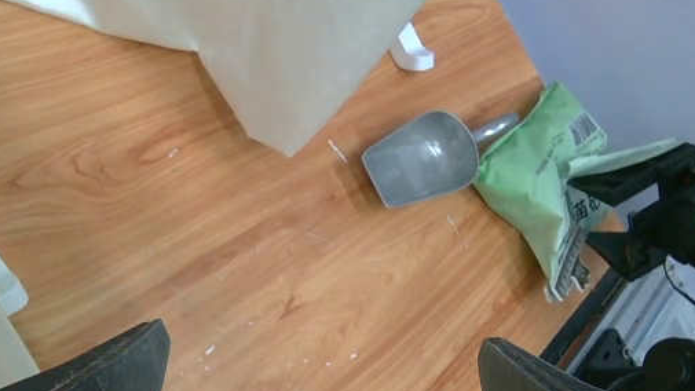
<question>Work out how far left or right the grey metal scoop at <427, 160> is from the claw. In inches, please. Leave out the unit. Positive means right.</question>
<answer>+3.6</answer>
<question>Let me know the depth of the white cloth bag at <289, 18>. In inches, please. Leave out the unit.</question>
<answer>12.7</answer>
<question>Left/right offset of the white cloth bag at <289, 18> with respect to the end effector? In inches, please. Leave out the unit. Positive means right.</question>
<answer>-1.0</answer>
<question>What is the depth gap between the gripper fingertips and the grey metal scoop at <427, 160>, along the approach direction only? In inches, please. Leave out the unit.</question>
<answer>13.1</answer>
